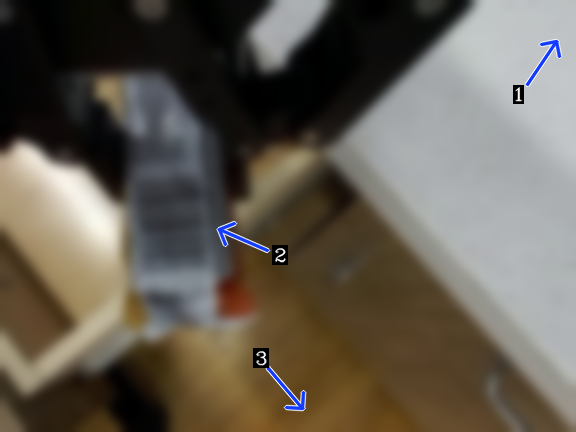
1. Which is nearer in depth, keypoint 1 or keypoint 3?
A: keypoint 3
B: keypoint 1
B
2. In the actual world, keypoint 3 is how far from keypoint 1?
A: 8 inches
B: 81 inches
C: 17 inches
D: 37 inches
D
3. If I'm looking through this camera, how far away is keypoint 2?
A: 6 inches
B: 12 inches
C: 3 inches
A
